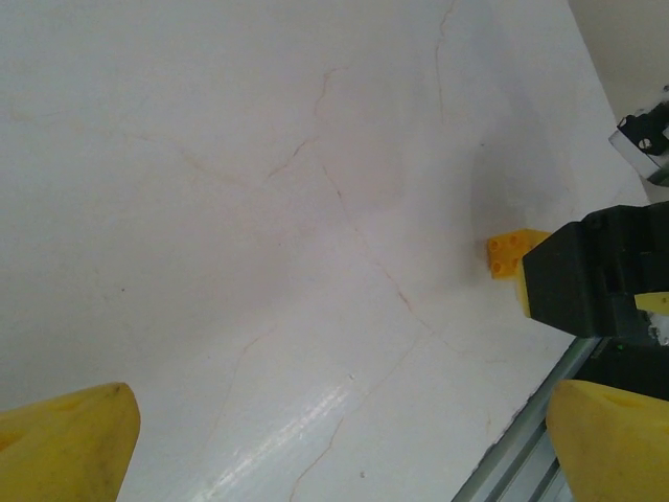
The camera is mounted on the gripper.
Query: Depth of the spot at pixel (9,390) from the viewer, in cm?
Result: 14.4 cm
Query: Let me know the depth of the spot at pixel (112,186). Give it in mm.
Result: 175 mm
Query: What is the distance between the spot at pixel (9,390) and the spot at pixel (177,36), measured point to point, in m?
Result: 0.173 m
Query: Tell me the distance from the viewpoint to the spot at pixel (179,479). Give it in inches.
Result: 6.6 in
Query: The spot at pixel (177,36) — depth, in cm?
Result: 20.5 cm
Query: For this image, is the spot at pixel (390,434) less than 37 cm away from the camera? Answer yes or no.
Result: yes
